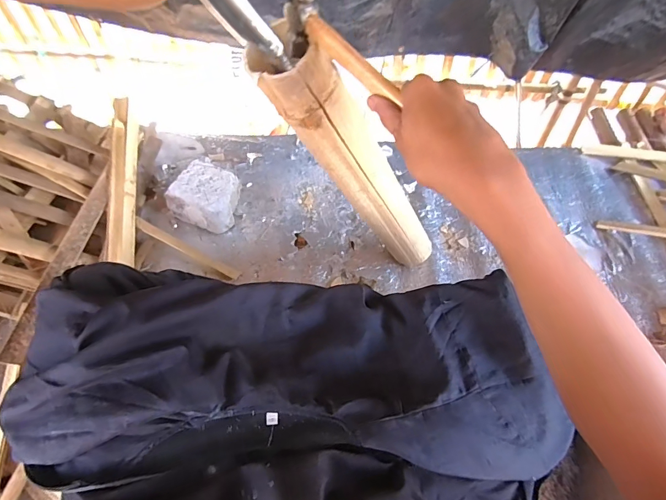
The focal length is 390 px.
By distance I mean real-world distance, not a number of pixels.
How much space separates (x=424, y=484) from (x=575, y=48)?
1.37 meters

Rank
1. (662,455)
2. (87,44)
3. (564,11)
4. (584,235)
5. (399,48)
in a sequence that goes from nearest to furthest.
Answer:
(662,455)
(584,235)
(564,11)
(399,48)
(87,44)

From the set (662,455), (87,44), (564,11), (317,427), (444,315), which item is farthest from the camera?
(87,44)

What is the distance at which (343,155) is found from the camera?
0.52m

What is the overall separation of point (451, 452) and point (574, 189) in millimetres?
774

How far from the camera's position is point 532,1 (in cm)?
113.9

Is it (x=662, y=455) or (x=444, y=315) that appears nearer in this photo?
(x=662, y=455)

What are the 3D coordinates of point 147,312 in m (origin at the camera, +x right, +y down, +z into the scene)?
(-0.210, 0.071, 0.434)

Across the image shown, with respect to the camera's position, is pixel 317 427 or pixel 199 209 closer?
pixel 317 427

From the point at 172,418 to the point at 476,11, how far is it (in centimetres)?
133.3

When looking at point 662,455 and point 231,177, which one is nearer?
point 662,455

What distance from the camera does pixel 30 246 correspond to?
2.188ft

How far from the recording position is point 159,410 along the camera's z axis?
398 mm

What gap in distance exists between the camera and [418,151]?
325 mm

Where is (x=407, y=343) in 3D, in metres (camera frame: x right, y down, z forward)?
(0.095, 0.120, 0.501)

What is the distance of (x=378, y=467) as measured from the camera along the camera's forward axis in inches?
16.73

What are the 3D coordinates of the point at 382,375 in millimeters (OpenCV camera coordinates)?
(62, 159, 489)

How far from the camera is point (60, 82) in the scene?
5.316ft

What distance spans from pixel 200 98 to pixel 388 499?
1677 millimetres

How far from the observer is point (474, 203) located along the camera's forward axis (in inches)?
11.97

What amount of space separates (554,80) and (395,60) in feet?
1.90

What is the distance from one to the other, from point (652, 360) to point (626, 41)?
1.31m

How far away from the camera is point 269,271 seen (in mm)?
783
